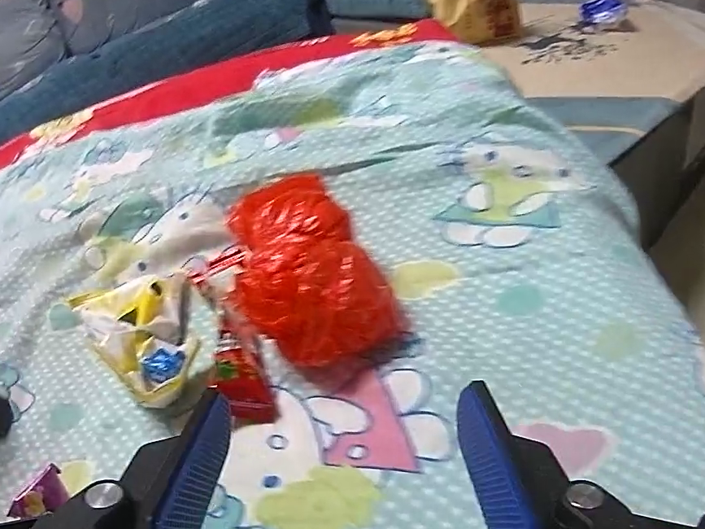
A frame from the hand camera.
Query: From the camera's viewpoint, should the purple-orange candy wrapper at <39, 490> be moved left or right to close the sideways gap to the red snack wrapper at <244, 379>?
Result: right
Query: Which of the purple-orange candy wrapper at <39, 490> or the red snack wrapper at <244, 379> leaves more empty space between itself and the top of the image?
Result: the purple-orange candy wrapper
Query: Counting objects from the left edge of the photo, would the red snack wrapper at <244, 379> be counted before the purple-orange candy wrapper at <39, 490>?
Result: no
Query: Of the yellow-white wrapper at <142, 331> and the blue wrapper at <605, 5>, is the yellow-white wrapper at <142, 331> the one that isn't nearer the camera?
Result: no
Query: Measuring in pixels up from the bottom edge of the photo, is the purple-orange candy wrapper at <39, 490> at a lesser height than the red snack wrapper at <244, 379>?
Result: yes
Query: Suppose the image were accidentally flipped horizontally. Would the blue wrapper at <605, 5> then show up to the right or left of the yellow-white wrapper at <142, 331>?
Result: left
